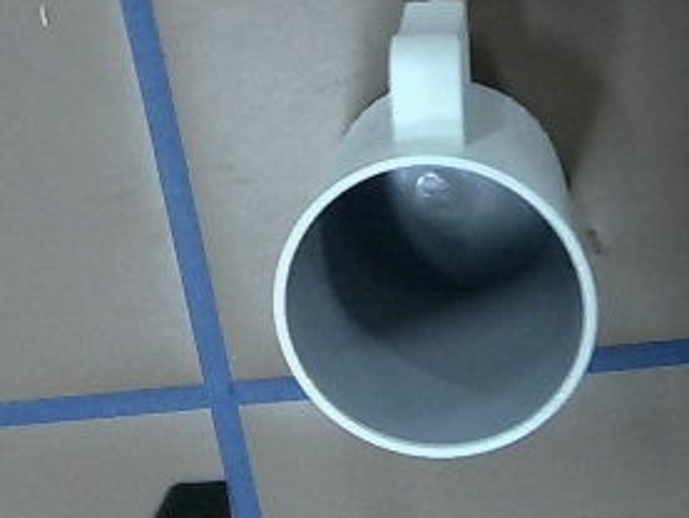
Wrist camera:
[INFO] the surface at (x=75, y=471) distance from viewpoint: 45.6 cm
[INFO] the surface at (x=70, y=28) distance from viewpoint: 38.2 cm
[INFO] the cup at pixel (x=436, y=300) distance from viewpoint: 38.9 cm
